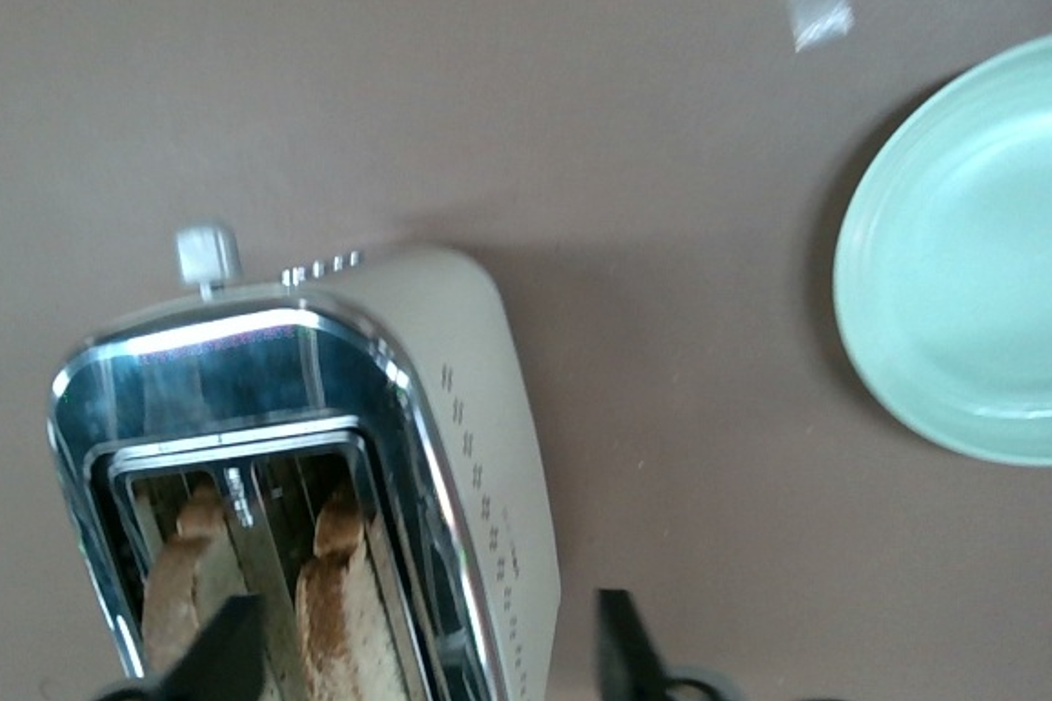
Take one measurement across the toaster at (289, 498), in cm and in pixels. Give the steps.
Real size ≈ 22.7 cm
Edges: (58, 475), (549, 524)
Size in pixels = sqrt((549 - 58)^2 + (524 - 475)^2) = 493 px
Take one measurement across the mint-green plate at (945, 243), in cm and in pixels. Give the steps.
Real size ≈ 17.3 cm
Edges: (942, 90), (942, 445)
Size in pixels = 445 - 90 = 355 px
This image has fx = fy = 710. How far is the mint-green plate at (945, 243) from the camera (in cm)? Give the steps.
Depth = focal length * real size / size in pixels = 710 * 17.3 / 355 = 34.6 cm
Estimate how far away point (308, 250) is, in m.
0.414
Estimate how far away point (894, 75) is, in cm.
33.7
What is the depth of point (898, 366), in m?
0.358
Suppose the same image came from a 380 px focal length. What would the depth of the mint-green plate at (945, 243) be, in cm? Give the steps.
Depth = focal length * real size / size in pixels = 380 * 17.3 / 355 = 18.5 cm
